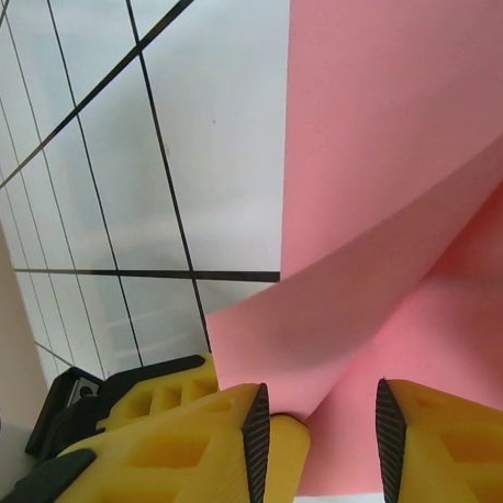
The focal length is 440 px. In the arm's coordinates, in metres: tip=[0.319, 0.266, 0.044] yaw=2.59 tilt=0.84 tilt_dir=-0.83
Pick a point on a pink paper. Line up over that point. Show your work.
Pink paper: at (427, 80)
Where the gripper would land: (406, 354)
Offset right in the picture ≈ 0.005 m
Offset up in the picture ≈ 0.066 m
Picture right, in the arm's axes = (cos(yaw), sin(yaw)) = (cos(2.59), sin(2.59)) = (-0.852, 0.524)
Picture up, in the arm's axes = (-sin(yaw), cos(yaw)) = (-0.524, -0.852)
Move = offset right · picture right + offset up · picture up = 0.005 · (-0.852, 0.524) + 0.066 · (-0.524, -0.852) = (-0.039, -0.054) m
Goal = tip + move = (0.319, 0.266) + (-0.039, -0.054) = (0.280, 0.212) m
Distance to move = √((-0.039)² + (-0.054)²) = 0.067 m
Lined up already (within 0.02 m)? 0.067 ≥ 0.02, so no
